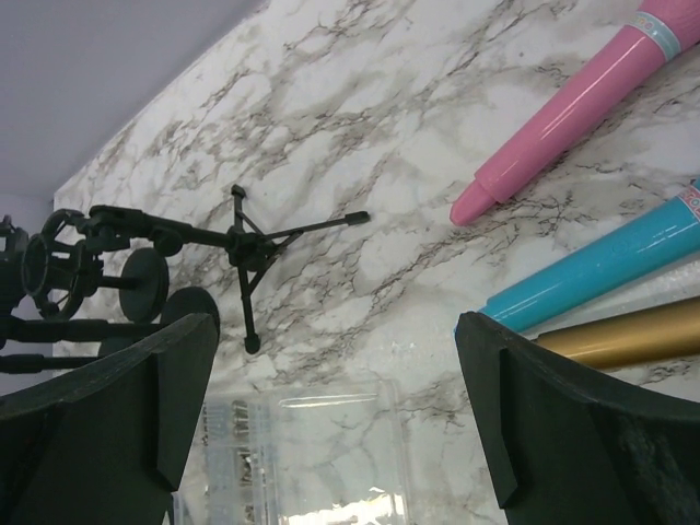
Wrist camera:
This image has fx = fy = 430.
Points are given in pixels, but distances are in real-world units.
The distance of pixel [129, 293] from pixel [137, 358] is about 58.1 cm.
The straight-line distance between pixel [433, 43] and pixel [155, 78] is 46.0 cm.
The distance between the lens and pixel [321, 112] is 46.2 cm.
